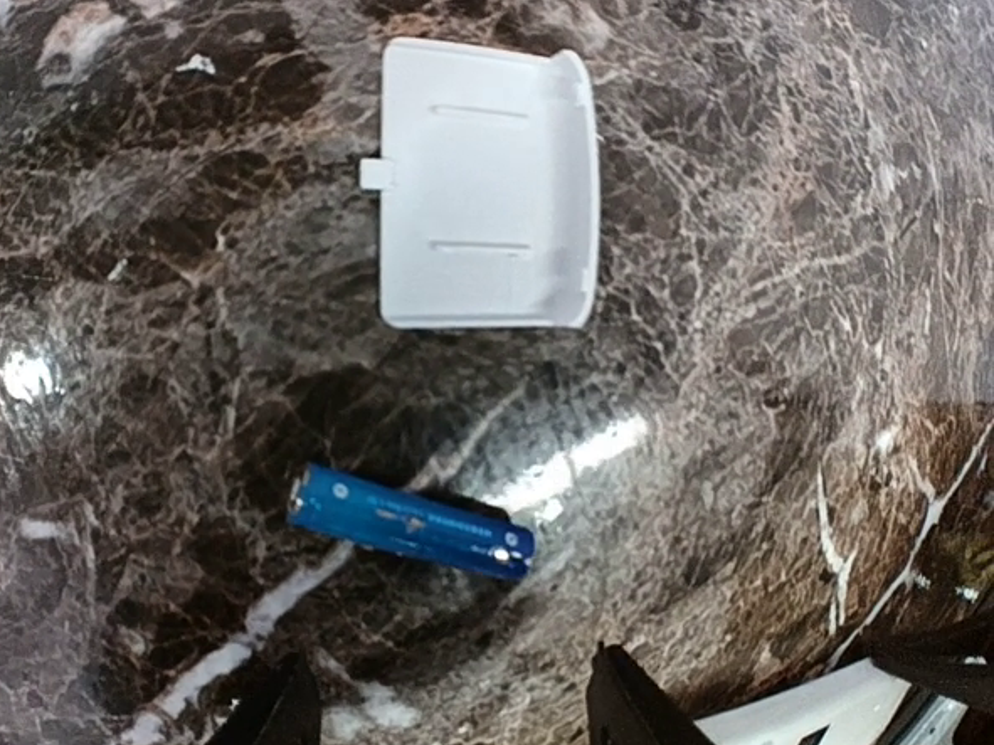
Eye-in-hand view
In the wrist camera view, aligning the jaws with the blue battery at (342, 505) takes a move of 2 cm left and 3 cm up.
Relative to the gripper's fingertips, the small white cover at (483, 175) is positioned 0 cm right, 8 cm up and 4 cm forward.
